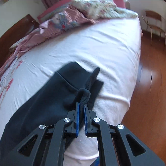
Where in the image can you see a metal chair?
(156,25)

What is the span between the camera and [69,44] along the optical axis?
1.028ft

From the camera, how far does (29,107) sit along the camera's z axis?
0.610 ft

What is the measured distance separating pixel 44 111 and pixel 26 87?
17.7cm

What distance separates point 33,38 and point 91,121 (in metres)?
0.811

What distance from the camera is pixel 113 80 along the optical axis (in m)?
0.169

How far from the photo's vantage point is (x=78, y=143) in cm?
11.9

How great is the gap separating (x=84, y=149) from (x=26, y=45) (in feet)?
3.162

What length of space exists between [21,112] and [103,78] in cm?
26.8

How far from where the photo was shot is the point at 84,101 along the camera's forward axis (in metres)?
0.133

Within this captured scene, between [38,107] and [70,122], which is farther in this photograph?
[38,107]

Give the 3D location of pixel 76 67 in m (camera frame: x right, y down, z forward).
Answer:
(-0.016, -0.041, 0.206)

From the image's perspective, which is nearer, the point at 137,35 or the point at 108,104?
the point at 108,104

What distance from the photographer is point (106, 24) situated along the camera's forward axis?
34.0cm

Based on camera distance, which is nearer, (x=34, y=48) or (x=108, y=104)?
(x=108, y=104)

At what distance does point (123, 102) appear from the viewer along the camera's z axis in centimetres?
15.3

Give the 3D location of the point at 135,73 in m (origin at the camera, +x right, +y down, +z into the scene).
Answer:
(0.153, -0.027, 0.191)

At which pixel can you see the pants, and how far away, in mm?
(84, 93), 140 mm

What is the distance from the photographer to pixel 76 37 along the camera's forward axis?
328 mm
